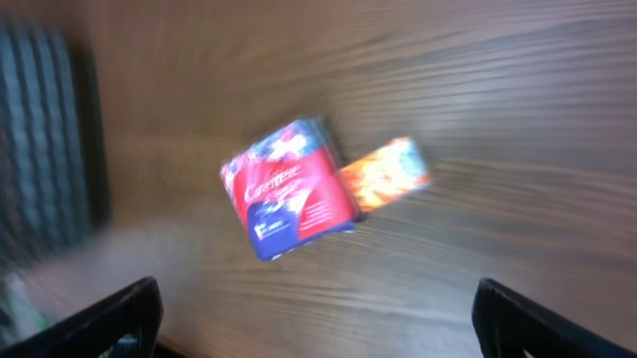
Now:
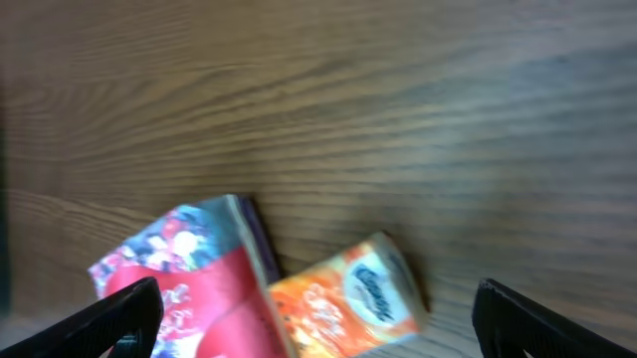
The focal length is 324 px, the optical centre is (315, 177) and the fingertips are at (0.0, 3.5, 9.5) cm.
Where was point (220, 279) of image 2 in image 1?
[316, 163]
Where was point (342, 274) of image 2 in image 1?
[385, 155]
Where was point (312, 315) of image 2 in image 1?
[367, 180]
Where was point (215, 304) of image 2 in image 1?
[315, 175]
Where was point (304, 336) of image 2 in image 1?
[362, 192]
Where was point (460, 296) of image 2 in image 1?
[452, 167]
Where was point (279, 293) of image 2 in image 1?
[346, 171]
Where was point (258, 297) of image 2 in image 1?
[335, 173]
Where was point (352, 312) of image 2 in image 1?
[391, 175]
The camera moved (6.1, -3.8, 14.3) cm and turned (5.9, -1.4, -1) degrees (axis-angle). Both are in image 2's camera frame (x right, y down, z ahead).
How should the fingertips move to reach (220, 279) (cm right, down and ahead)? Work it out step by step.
Match in image 1: (316, 163)
Lens distortion: small
With the camera's turn undone = (316, 163) rotated by (-5.9, 1.4, 1) degrees = (324, 196)
Disparity in x = 324 - 220 = 104 px
Pixels from centre = 324 - 315 = 9 px
Depth = (focal length * move right - pixels from centre * move ahead) / disparity = (324 * 6.1 - 9 * 14.3) / 104 = (1976.4 - 128.7) / 104 = 1847.7 / 104 = 17.8 cm
Right of the camera = (x - centre x) * depth / focal length = (220 - 315) * 17.8 / 324 = -5.2 cm
Down from the camera = (y - centre y) * depth / focal length = (279 - 177) * 17.8 / 324 = 5.6 cm
From the fingertips = (right, down, depth) - fingertips = (-5.2, 5.6, 17.8) - (0.0, 3.5, 9.5) = (-5.2, 2.1, 8.3) cm
Between the fingers? no
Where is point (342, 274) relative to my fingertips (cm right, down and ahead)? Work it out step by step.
Match in image 1: (385, 155)
Lens distortion: small
With the camera's turn undone = (385, 155) rotated by (-5.9, 1.4, 1) degrees = (393, 190)
Disparity in y = 190 - 274 = -84 px
Pixels from centre = 190 - 177 = 13 px
Depth = (focal length * move down - pixels from centre * move ahead) / disparity = (324 * (-3.8) - 13 * 14.3) / (-84) = (-1231.2 - 185.9) / (-84) = -1417.1 / (-84) = 16.9 cm
Right of the camera = (x - centre x) * depth / focal length = (342 - 315) * 16.9 / 324 = 1.4 cm
Down from the camera = (y - centre y) * depth / focal length = (274 - 177) * 16.9 / 324 = 5.1 cm
From the fingertips = (right, down, depth) - fingertips = (1.4, 5.1, 16.9) - (0.0, 3.5, 9.5) = (1.4, 1.6, 7.4) cm
Between the fingers? no
